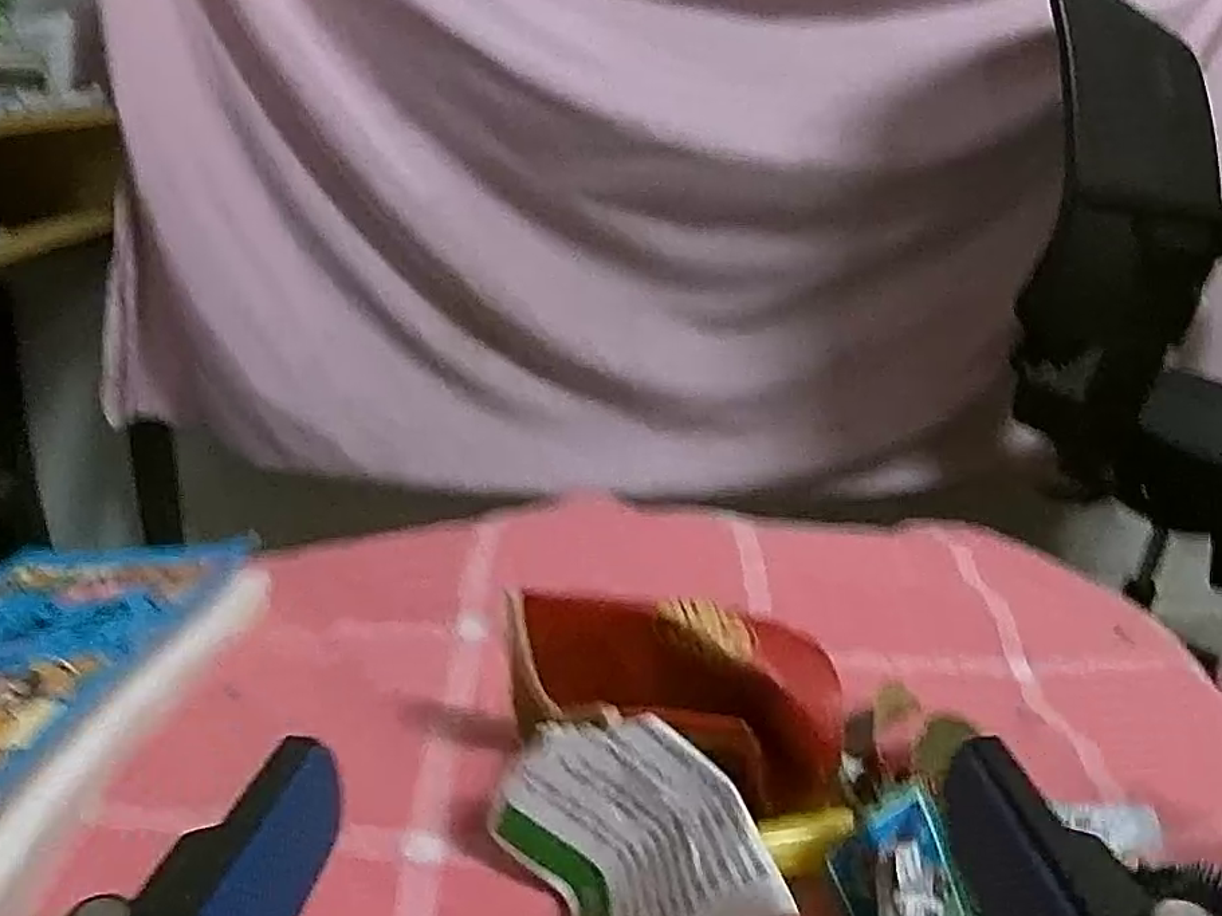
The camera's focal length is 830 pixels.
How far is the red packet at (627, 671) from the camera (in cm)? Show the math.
Actual size ≈ 8.2 cm
Opposite edges: (509, 629), (839, 747)
Apparent size = sqrt((839 - 509)^2 + (747 - 629)^2) = 350 px
Depth = focal length * actual size / apparent size = 830 * 8.2 / 350 = 19.4 cm
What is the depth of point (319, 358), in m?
0.920
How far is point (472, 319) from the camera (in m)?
0.942
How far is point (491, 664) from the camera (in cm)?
26.0
